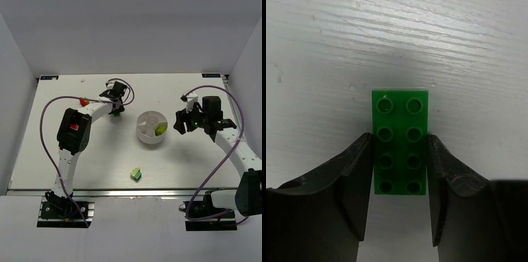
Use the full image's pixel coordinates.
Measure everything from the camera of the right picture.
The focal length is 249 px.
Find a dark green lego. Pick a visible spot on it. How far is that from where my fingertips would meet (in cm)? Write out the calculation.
Where the fingertips would meet: pixel (400, 140), depth ~ 14.9 cm
Dark green lego: pixel (400, 141), depth ~ 14.2 cm
Ahead = object depth - fingertip depth = 14.2 - 14.9 = -0.7 cm
Right of the fingertips ~ 0.0 cm
Down from the fingertips ~ 0.0 cm
Distance = sqrt(ahead**2 + right**2 + down**2) = sqrt((-0.7)**2 + 0.0**2 + 0.0**2) = 0.7 cm
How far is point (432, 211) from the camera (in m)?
0.11
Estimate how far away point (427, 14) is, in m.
0.14
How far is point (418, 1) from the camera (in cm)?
13.5
